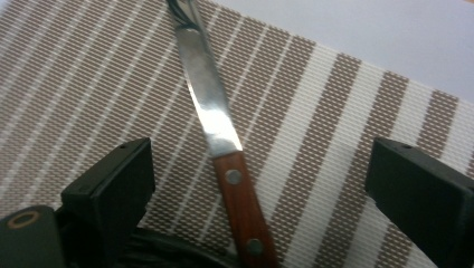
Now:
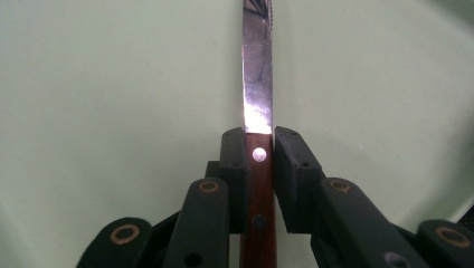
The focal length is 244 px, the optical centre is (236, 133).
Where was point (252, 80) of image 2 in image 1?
moved
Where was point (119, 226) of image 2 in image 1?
on the gripper
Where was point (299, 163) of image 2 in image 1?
on the gripper
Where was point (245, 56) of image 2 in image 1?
moved
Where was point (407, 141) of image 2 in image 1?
out of view
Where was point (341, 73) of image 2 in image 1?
out of view
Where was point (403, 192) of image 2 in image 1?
out of view
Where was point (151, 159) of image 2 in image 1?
out of view
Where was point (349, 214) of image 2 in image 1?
on the gripper
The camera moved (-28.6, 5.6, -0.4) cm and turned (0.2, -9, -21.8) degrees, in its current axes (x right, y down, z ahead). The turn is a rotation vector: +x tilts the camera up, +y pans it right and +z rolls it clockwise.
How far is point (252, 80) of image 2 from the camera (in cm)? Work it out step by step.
Same point in image 1: it moved, so can't triangulate
Depth ≈ 9.7 cm
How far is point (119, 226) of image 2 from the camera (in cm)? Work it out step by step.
Same point in image 1: it moves with the camera, so can't triangulate
Depth ≈ 6.0 cm
